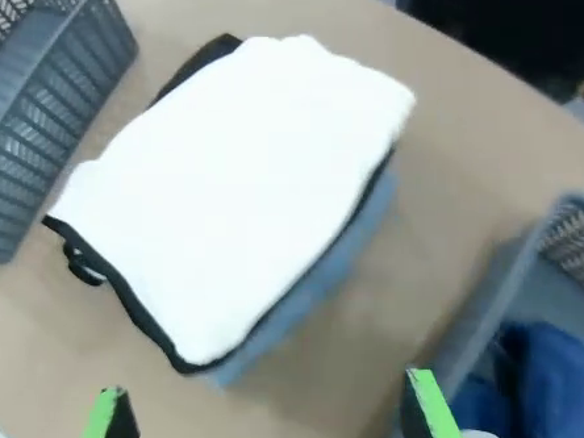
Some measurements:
How wide should I open the fingers to get around the white garment at x=220, y=195 in centimetres?
Answer: 23.2 centimeters
Can you tell how far the white garment at x=220, y=195 is from the camera in centimetres?
Answer: 31.8 centimeters
